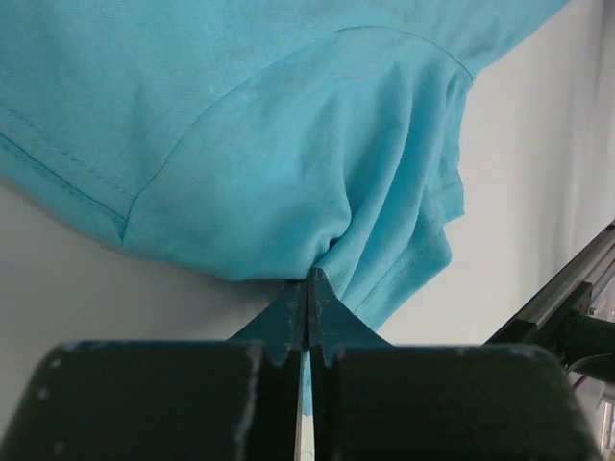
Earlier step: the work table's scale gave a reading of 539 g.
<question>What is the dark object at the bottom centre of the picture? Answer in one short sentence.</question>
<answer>It is the gripper the camera is mounted with.</answer>
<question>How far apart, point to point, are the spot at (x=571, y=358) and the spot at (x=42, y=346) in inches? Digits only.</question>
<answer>17.8</answer>
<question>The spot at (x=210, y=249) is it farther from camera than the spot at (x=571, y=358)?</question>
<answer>no</answer>
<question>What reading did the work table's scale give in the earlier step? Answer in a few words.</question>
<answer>539 g</answer>
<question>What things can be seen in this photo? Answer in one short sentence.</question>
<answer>A turquoise cloth garment lies on a pale surface, with a dark gripper at the bottom and some dark equipment at the right edge.</answer>
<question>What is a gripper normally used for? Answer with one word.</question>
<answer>Grasping</answer>
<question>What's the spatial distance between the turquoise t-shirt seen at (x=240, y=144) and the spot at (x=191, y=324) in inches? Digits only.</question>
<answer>2.4</answer>
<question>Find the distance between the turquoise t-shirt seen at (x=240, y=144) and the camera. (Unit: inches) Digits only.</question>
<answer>4.9</answer>
